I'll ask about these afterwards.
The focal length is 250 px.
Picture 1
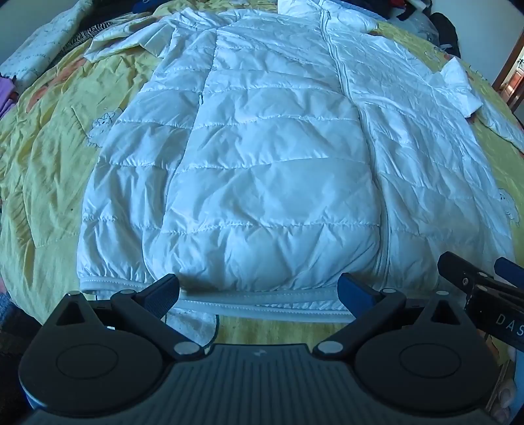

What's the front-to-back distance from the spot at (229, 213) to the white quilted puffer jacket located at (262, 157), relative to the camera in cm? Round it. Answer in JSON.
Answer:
{"result_cm": 3}
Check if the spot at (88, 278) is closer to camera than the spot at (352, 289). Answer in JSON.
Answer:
{"result": false}
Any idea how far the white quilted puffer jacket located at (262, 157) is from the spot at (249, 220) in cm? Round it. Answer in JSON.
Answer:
{"result_cm": 6}
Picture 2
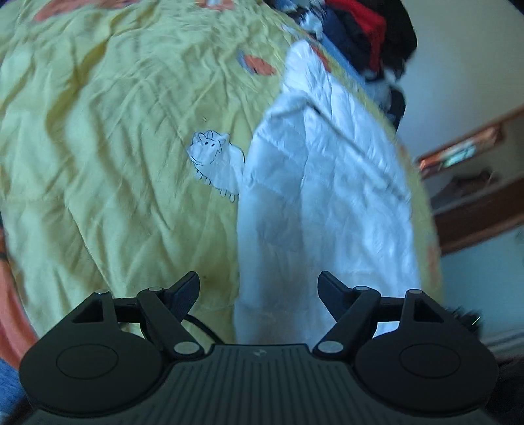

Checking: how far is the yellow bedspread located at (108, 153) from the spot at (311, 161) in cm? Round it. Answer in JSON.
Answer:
{"result_cm": 24}
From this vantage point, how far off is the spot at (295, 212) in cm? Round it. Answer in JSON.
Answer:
{"result_cm": 25}
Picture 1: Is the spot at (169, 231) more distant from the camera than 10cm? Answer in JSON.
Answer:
{"result": true}
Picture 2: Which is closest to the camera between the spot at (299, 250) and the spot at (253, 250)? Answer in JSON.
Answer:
{"result": "spot at (253, 250)"}
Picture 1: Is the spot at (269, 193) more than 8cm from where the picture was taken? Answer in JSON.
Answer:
{"result": true}
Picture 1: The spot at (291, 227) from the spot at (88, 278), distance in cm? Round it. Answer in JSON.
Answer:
{"result_cm": 15}
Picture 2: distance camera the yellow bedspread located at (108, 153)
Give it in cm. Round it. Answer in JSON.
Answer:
{"result_cm": 15}
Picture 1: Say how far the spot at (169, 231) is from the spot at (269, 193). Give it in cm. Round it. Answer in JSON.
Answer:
{"result_cm": 8}
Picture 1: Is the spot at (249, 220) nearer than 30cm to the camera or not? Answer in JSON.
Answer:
{"result": true}
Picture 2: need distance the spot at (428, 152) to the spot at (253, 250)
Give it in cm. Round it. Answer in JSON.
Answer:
{"result_cm": 257}
